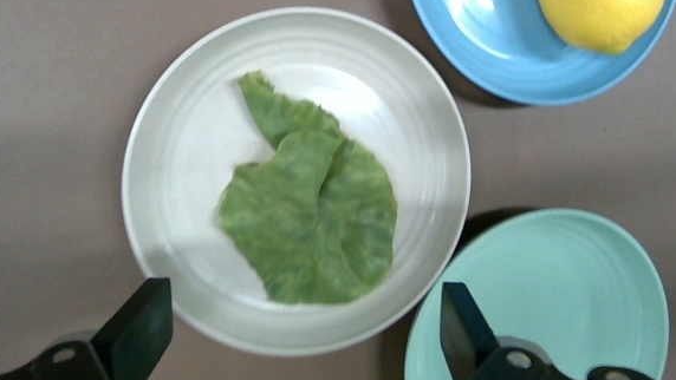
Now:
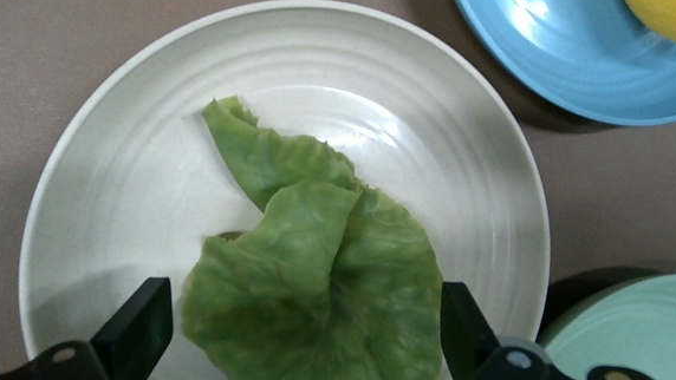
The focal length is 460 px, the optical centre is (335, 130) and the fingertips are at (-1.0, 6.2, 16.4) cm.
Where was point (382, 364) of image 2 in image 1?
[351, 257]
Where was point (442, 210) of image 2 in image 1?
[399, 157]
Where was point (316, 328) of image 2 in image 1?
[307, 229]
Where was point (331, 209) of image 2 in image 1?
[322, 149]
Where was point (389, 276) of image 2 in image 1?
[359, 199]
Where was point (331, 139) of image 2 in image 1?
[324, 103]
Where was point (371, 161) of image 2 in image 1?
[351, 119]
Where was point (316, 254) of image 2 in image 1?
[310, 178]
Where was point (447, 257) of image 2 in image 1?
[401, 190]
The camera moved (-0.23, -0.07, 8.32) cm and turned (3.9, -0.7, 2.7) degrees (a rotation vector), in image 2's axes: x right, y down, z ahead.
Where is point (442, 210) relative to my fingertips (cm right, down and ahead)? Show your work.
Match in image 1: (399, 157)
Lens distortion: small
Without the rotation = (399, 157) rotated by (-3.9, 0.7, -2.7) degrees = (407, 185)
Shift in x = 407 - 442 = -35 px
Pixels from centre = 407 - 335 = 72 px
Depth = (focal length × move right - pixels from centre × move ahead) / shift = (460 × (-0.23) - 72 × 8.32) / (-35) = (-105.8 - 599.04) / (-35) = -704.84 / (-35) = 20.1 cm
Right of the camera = (x - centre x) × depth / focal length = (442 - 335) × 20.1 / 460 = 4.7 cm
Down from the camera = (y - centre y) × depth / focal length = (210 - 130) × 20.1 / 460 = 3.5 cm
From the fingertips = (right, down, depth) - fingertips = (4.7, 3.5, 20.1) - (-1.0, 6.2, 16.4) = (5.7, -2.7, 3.7) cm
Is that point where the fingertips would close? no
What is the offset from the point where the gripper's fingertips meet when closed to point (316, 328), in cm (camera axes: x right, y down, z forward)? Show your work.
Match in image 1: (307, 229)
Lens distortion: small
Without the rotation = (307, 229) rotated by (-3.9, 0.7, -2.7) degrees = (318, 263)
Shift in y = 263 - 328 = -65 px
Pixels from centre = 263 - 130 = 133 px
Depth = (focal length × move down - pixels from centre × move ahead) / shift = (460 × (-0.07) - 133 × 8.32) / (-65) = (-32.2 - 1106.56) / (-65) = -1138.76 / (-65) = 17.5 cm
Right of the camera = (x - centre x) × depth / focal length = (316 - 335) × 17.5 / 460 = -0.7 cm
Down from the camera = (y - centre y) × depth / focal length = (328 - 130) × 17.5 / 460 = 7.5 cm
From the fingertips = (right, down, depth) - fingertips = (-0.7, 7.5, 17.5) - (-1.0, 6.2, 16.4) = (0.3, 1.3, 1.1) cm
Is that point where the fingertips would close? maybe
